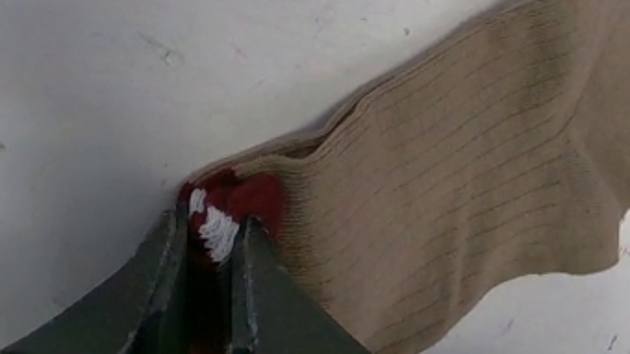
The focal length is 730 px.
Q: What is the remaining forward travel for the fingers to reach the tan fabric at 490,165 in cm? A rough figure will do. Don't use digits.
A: four centimetres
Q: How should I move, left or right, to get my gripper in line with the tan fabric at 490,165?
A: right
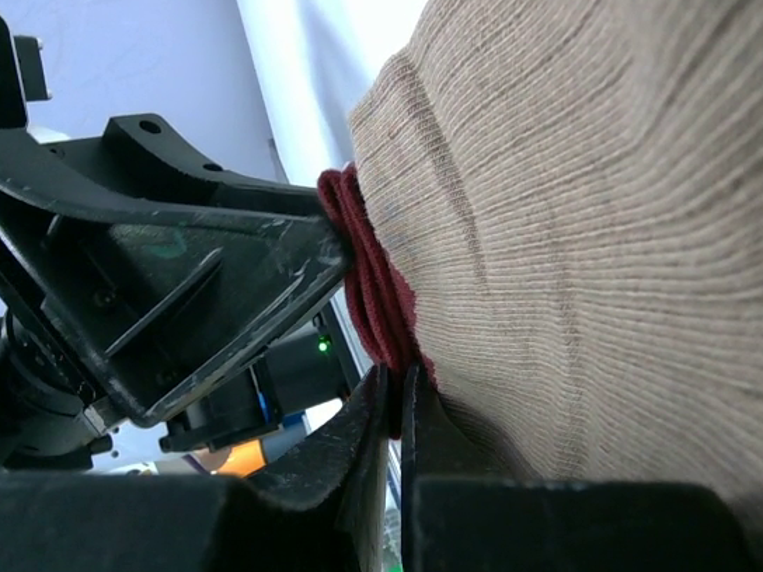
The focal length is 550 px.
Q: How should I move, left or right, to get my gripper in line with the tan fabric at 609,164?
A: right
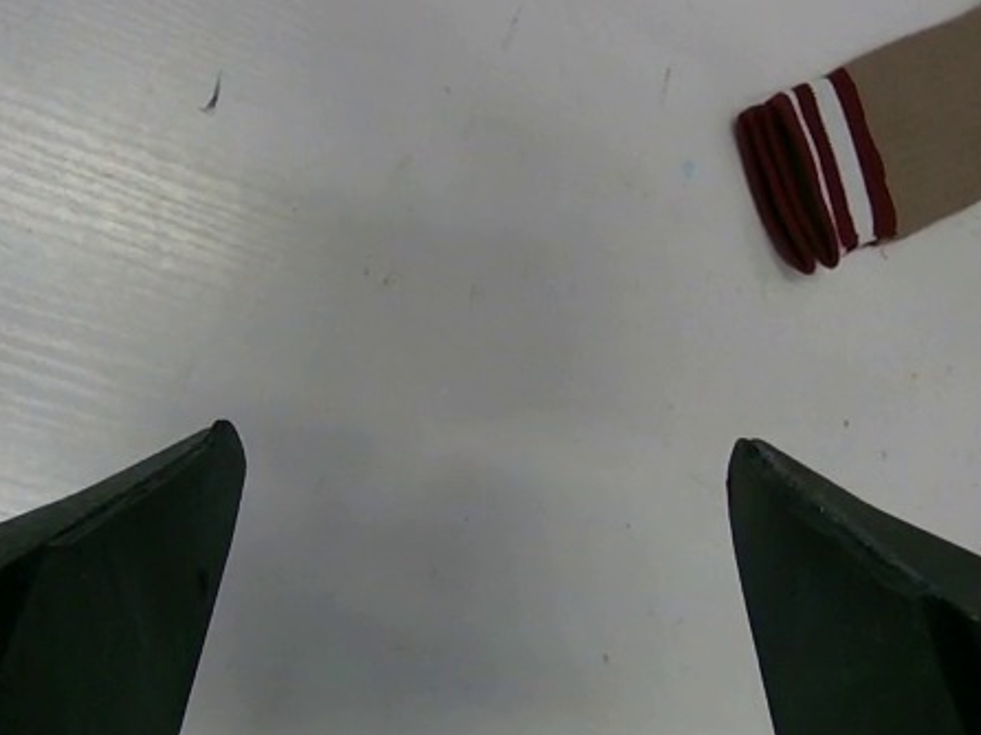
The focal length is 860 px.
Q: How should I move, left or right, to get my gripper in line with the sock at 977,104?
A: right
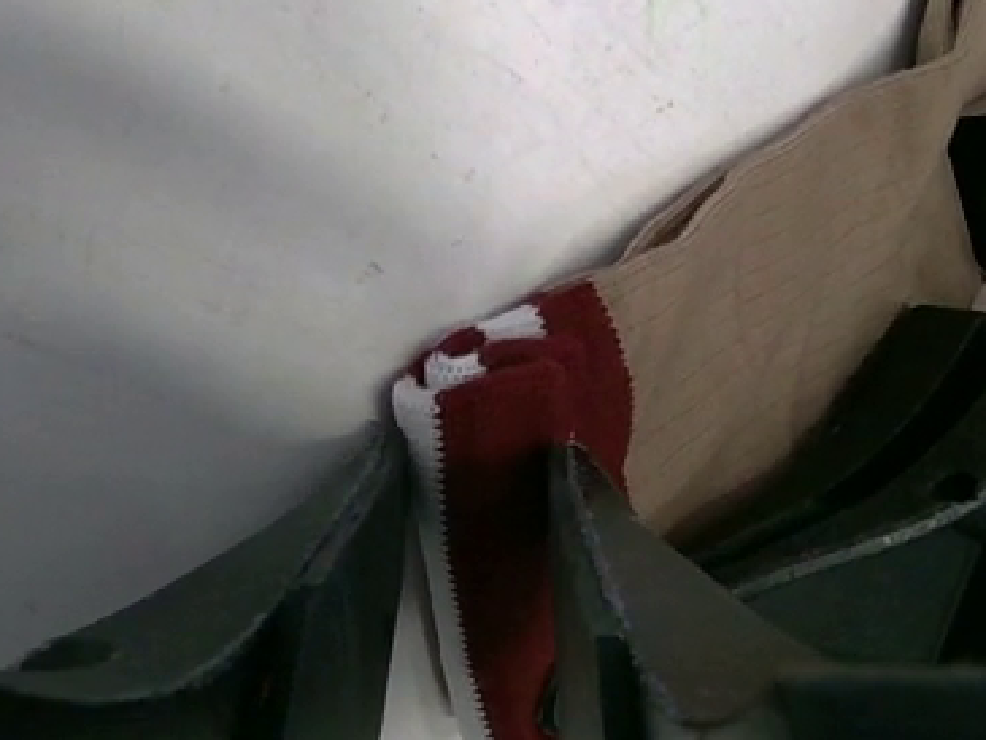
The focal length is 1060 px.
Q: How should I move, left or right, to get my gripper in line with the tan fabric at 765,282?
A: right
